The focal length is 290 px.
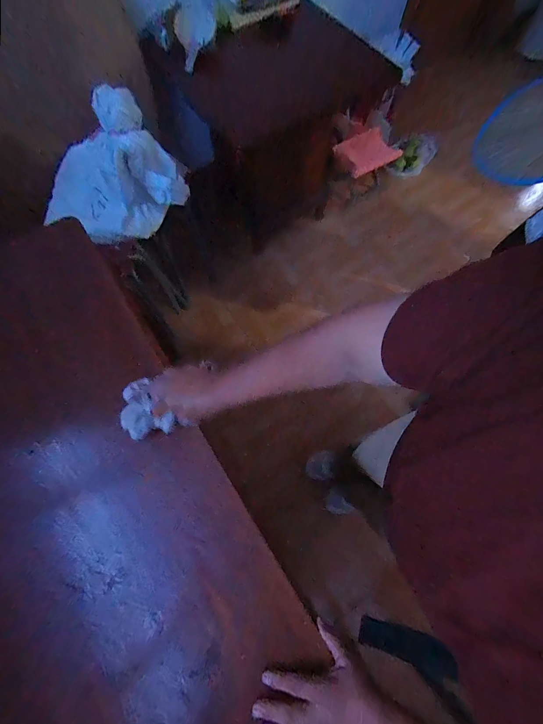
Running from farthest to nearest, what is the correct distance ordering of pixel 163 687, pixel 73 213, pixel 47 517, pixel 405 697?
pixel 73 213, pixel 47 517, pixel 163 687, pixel 405 697

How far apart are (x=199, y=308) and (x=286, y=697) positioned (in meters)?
1.180

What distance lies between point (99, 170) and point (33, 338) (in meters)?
0.511

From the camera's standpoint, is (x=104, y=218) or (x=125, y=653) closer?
(x=125, y=653)

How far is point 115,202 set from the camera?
0.817 meters

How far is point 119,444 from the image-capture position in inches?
23.46

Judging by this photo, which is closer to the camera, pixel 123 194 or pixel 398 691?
pixel 398 691

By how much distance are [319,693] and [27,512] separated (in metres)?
0.486

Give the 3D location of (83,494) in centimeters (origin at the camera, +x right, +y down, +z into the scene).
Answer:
(-33.3, 23.4, 51.4)

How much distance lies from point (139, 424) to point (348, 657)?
0.429m

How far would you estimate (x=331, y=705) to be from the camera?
354 mm

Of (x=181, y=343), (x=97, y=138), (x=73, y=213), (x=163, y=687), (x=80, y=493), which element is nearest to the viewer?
(x=163, y=687)

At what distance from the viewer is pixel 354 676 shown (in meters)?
0.365

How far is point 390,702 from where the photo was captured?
339 mm

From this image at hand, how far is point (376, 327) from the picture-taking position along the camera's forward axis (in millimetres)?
284

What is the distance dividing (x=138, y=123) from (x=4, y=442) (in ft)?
2.576

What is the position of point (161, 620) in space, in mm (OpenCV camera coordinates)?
(-157, 368, 415)

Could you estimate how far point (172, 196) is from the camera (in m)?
0.802

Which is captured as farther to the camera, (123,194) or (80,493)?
(123,194)

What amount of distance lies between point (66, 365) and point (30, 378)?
61mm

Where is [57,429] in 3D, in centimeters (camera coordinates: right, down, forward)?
(-40.2, 12.7, 54.5)

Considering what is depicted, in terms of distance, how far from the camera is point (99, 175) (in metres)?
0.778

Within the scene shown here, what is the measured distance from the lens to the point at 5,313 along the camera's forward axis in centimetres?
52.6
